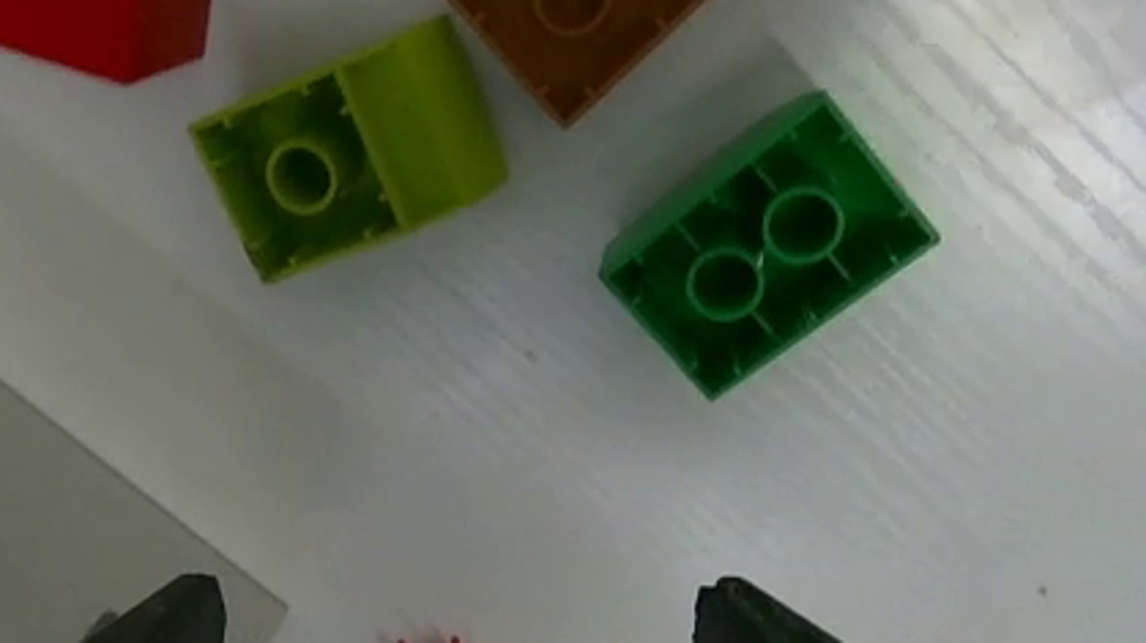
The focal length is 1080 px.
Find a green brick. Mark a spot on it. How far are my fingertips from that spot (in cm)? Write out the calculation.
Where the fingertips would meet: pixel (456, 596), depth ≈ 14.9 cm
Green brick: pixel (794, 222), depth ≈ 18.2 cm
Ahead = object depth - fingertip depth = 18.2 - 14.9 = 3.3 cm
Right of the fingertips ≈ 5.7 cm
Down from the fingertips ≈ -5.8 cm
Distance = √(ahead² + right² + down²) = √(3.3² + 5.7² + (-5.8)²) = 8.8 cm
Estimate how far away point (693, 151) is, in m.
0.197
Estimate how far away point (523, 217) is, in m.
0.209
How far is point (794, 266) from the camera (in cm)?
18.6
